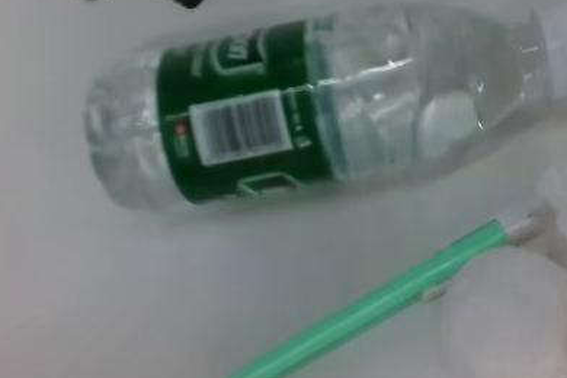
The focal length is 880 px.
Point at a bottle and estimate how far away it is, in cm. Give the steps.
Location: (375, 92)
Endpoints: (330, 16), (353, 181)
Apparent span = √((353 - 330)² + (181 - 16)²) = 167 px
Real span ≈ 5.8 cm
Distance = focal length × real span / apparent span = 880 × 5.8 / 167 = 30.6 cm
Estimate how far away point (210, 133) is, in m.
0.291
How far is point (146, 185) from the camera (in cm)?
30.2
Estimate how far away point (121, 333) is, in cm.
32.4
